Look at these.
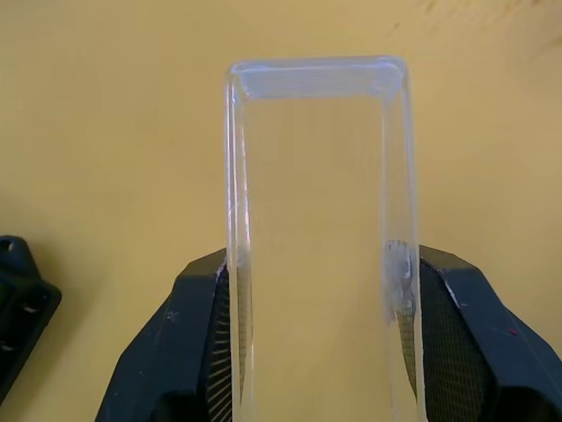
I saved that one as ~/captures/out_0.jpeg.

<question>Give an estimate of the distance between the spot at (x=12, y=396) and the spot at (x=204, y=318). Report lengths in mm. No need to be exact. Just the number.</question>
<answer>132</answer>
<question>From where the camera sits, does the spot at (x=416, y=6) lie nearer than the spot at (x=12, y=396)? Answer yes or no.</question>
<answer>No.</answer>
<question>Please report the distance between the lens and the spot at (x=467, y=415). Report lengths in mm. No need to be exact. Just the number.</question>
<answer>63</answer>
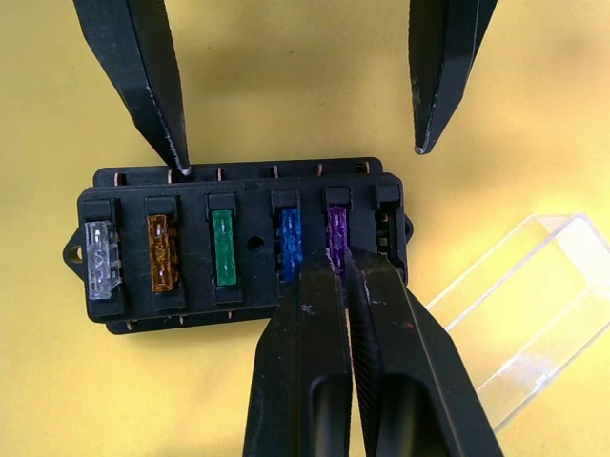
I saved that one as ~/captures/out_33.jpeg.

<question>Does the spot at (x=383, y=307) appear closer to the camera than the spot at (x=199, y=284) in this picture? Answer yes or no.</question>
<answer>Yes.</answer>
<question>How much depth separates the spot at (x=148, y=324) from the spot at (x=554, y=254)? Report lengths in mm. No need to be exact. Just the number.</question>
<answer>25</answer>
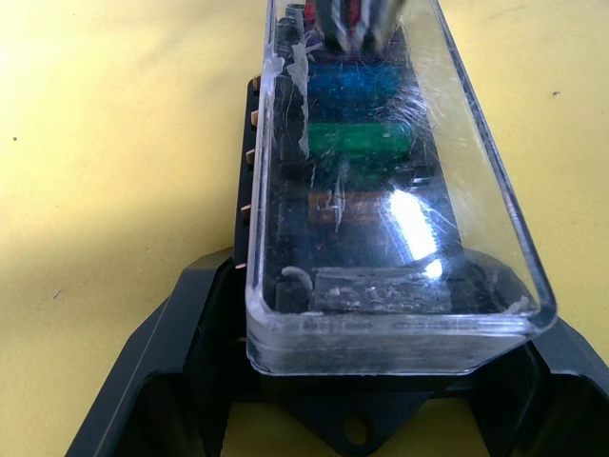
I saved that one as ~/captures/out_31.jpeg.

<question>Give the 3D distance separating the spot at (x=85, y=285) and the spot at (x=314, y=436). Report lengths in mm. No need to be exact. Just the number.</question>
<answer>67</answer>
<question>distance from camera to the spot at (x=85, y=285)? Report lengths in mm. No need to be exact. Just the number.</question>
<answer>94</answer>
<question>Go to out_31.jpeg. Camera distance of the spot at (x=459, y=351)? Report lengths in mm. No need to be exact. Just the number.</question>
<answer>56</answer>
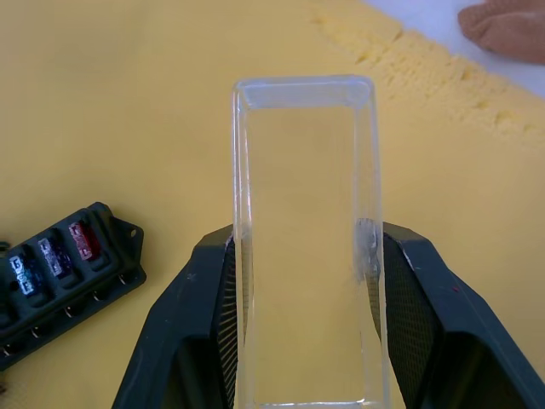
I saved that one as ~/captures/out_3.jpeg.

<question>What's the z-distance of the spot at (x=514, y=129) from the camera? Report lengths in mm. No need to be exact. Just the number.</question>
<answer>215</answer>
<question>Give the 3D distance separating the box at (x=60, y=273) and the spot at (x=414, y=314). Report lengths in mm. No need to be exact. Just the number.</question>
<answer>154</answer>
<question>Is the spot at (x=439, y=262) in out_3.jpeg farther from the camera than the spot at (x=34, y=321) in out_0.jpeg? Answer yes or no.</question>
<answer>No.</answer>
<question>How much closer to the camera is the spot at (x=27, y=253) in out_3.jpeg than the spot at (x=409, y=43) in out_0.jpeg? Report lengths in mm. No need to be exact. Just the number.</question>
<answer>36</answer>
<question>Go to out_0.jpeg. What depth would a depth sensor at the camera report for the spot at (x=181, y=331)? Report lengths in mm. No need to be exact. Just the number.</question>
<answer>64</answer>
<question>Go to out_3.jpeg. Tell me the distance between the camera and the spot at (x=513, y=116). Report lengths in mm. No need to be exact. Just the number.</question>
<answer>218</answer>
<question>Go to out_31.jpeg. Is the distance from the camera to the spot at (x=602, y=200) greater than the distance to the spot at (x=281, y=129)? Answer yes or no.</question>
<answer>Yes.</answer>
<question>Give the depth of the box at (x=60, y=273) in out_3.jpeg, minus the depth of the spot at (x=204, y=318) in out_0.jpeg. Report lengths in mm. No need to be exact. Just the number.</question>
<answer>86</answer>
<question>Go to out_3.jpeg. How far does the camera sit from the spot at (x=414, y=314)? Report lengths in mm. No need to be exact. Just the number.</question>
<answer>66</answer>
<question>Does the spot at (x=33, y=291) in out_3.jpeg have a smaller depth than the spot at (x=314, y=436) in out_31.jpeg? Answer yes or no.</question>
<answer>No.</answer>
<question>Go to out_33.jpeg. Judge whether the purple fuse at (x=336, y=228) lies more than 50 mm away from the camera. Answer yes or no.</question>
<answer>Yes.</answer>
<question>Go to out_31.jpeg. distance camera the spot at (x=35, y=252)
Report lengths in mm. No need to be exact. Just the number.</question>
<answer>100</answer>
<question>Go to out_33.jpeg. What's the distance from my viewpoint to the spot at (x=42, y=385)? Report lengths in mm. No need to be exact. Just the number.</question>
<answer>117</answer>
